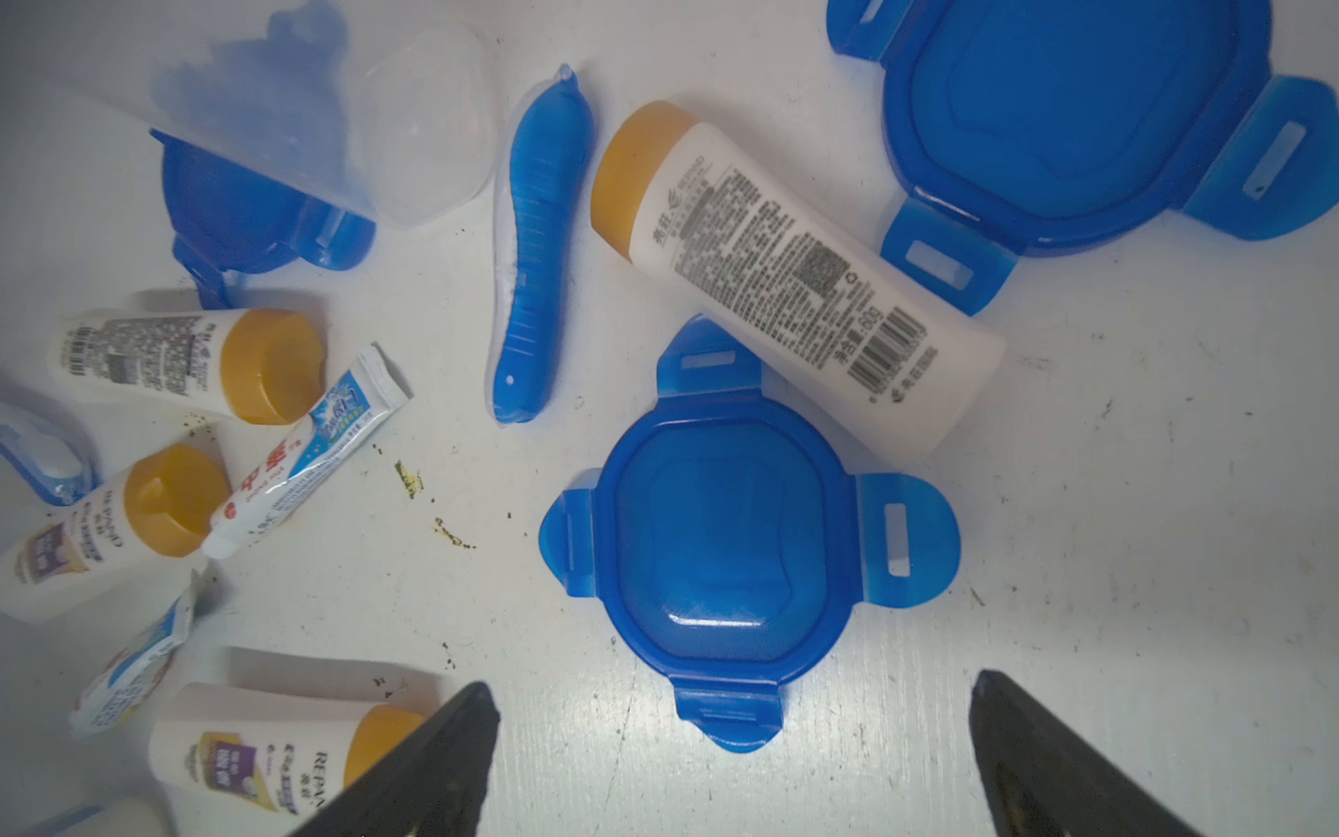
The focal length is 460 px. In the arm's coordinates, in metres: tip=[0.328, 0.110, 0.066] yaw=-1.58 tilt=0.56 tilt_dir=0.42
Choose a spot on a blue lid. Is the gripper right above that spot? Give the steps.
Blue lid: at (723, 535)
Going straight down, the gripper lands at: (744, 629)
Gap right in the image ~ -0.006 m
Gap up in the image ~ 0.025 m
Image right, in the arm's axes = (cos(yaw), sin(yaw)) = (cos(-1.58), sin(-1.58)) = (-0.009, -1.000)
Image up, in the arm's axes = (-sin(yaw), cos(yaw)) = (1.000, -0.009)
Move = gap right * image right + gap up * image up = -0.006 * (-0.009, -1.000) + 0.025 * (1.000, -0.009) = (0.025, 0.006) m
Target = tip + move = (0.328, 0.110) + (0.025, 0.006) = (0.353, 0.116) m
Length of the move = sqrt(0.025**2 + 0.006**2) = 0.026 m
Lined up (within 0.02 m)? 0.026 >= 0.02, so no
